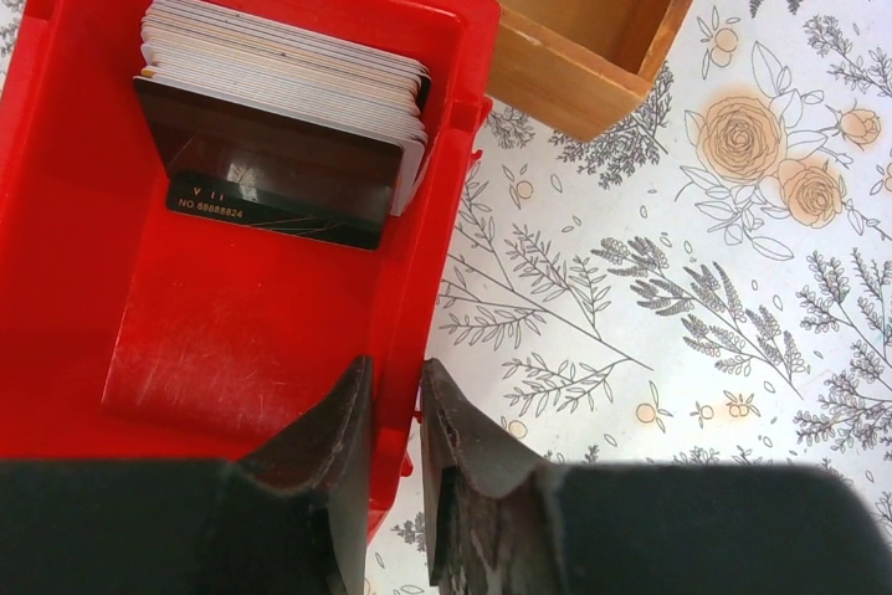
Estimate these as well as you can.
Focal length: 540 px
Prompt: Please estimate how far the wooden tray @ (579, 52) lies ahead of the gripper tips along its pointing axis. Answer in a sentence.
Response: Along the tool axis, the wooden tray sits beyond the tool tip by 3.8 inches.

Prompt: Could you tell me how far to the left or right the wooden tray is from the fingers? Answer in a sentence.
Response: The left/right gap between the gripper fingers and the wooden tray measures 2.4 inches right.

